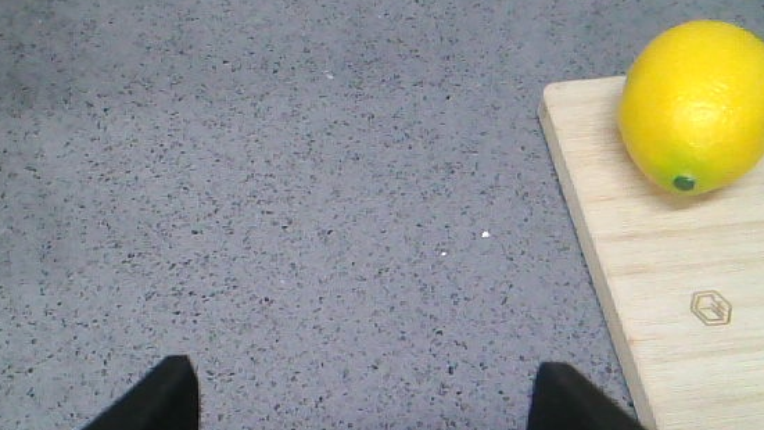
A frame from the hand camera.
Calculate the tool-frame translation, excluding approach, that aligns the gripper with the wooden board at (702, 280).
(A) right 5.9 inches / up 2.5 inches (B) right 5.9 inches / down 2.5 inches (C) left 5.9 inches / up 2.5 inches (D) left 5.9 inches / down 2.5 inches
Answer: B
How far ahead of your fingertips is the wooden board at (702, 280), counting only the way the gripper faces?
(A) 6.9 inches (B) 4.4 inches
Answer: A
